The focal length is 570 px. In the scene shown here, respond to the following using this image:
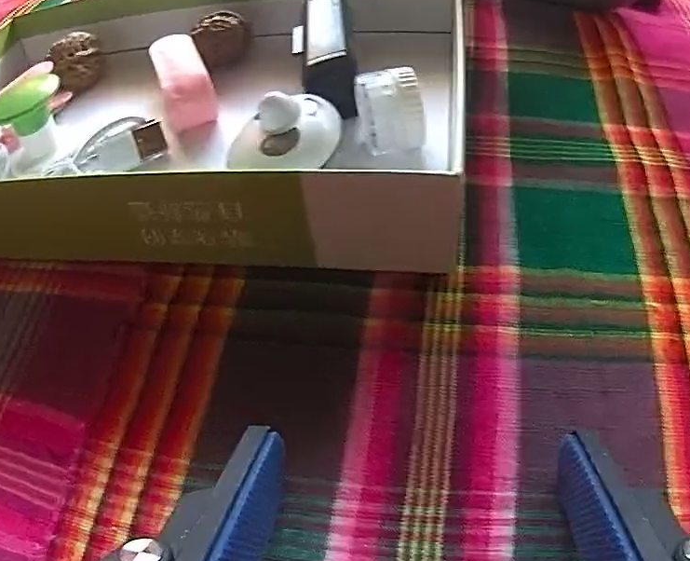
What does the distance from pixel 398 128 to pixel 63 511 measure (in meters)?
0.143

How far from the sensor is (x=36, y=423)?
0.139 meters

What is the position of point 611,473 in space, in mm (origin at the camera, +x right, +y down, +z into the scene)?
(46, 34, 90)

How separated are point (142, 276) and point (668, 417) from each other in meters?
0.151

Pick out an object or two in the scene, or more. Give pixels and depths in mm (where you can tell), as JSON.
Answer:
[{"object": "clear jar", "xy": [387, 112]}, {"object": "green-topped knob", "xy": [22, 106], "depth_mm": 186}, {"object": "shallow green box", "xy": [161, 227], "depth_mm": 153}]

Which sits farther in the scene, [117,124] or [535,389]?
[117,124]

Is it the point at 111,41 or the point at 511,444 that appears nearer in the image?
the point at 511,444

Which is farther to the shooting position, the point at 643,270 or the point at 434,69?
the point at 434,69

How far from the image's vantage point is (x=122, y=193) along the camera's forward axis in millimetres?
144

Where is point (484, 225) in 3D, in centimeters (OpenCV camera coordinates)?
(4.1, -1.6, 16.6)

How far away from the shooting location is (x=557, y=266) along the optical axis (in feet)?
0.502

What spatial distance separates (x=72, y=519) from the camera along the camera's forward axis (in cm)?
12.0

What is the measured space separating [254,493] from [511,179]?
128 millimetres

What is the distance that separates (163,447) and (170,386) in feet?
0.057

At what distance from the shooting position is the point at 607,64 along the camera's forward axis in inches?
8.74

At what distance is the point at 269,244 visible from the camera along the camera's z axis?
6.06 inches

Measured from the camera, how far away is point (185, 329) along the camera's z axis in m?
0.153

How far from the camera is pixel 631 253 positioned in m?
0.153
